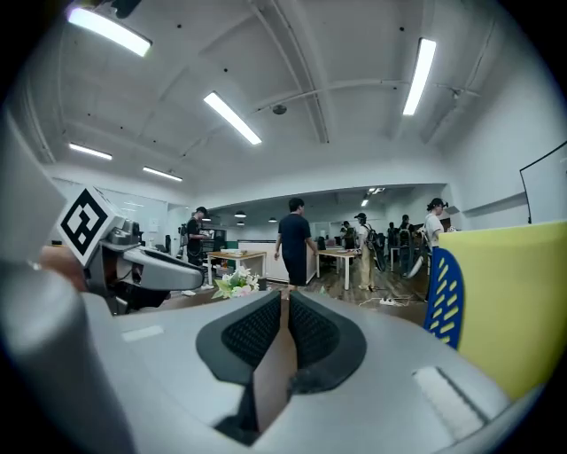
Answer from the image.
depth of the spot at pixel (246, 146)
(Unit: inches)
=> Roughly 129.8 in.
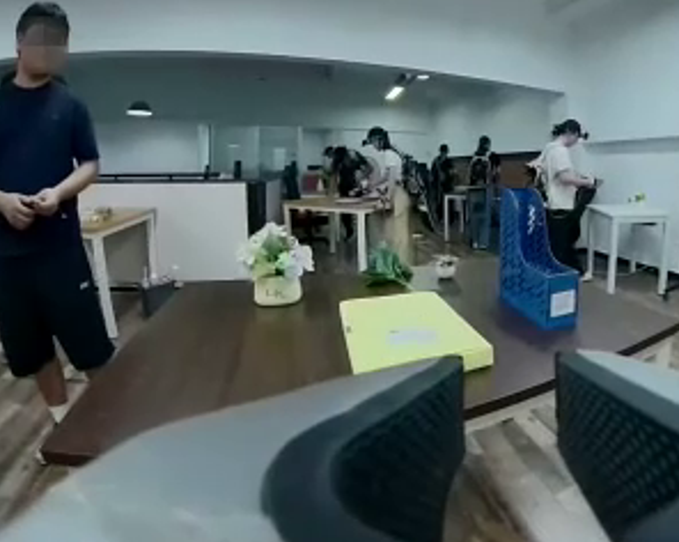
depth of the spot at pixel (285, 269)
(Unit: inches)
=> Roughly 37.1 in.
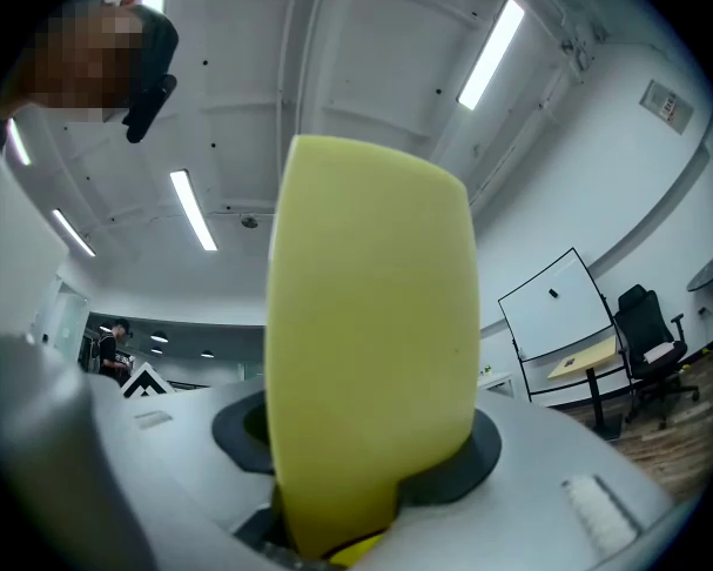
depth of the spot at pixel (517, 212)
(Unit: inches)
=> Roughly 71.3 in.
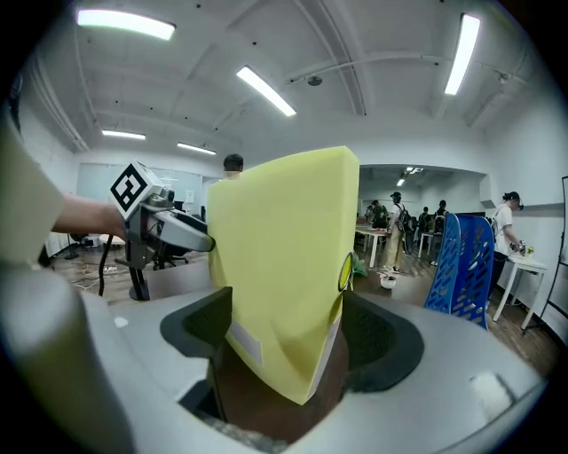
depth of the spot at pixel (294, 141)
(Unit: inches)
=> Roughly 130.3 in.
